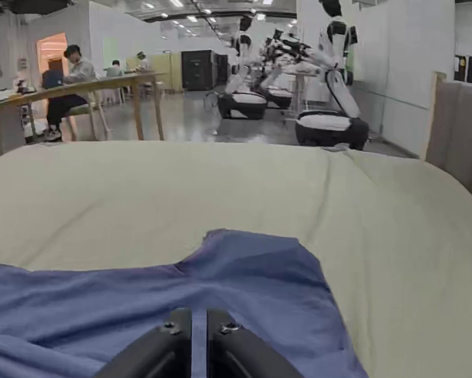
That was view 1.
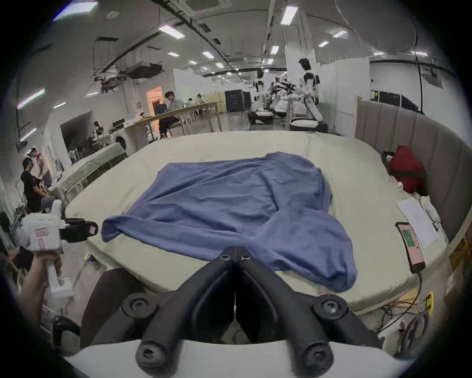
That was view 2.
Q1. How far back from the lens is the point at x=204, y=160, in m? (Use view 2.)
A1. 0.63 meters.

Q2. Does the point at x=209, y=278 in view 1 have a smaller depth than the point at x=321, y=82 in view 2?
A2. Yep.

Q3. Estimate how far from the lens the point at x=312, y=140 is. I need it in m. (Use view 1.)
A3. 2.32 meters.

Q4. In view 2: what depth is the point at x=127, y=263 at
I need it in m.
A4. 0.22 meters.

